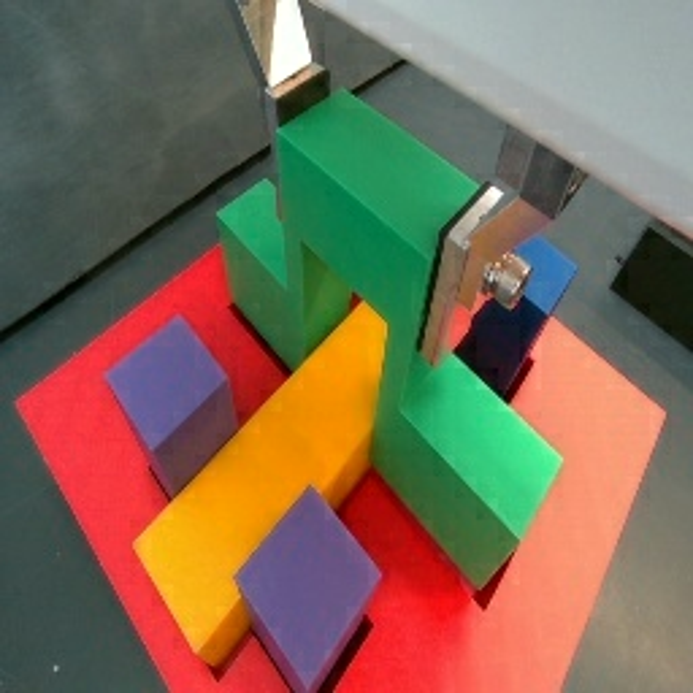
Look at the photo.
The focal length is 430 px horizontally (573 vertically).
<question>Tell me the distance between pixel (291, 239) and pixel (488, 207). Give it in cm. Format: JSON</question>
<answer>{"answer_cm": 7.7}</answer>
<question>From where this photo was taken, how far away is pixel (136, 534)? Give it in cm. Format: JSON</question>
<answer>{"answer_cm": 17.2}</answer>
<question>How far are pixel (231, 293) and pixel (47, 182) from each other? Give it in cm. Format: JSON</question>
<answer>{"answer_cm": 15.5}</answer>
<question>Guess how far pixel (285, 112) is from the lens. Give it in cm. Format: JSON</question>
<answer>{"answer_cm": 13.7}</answer>
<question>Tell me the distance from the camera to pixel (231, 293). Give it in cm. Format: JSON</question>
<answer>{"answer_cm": 23.0}</answer>
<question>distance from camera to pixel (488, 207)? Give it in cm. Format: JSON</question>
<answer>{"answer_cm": 11.1}</answer>
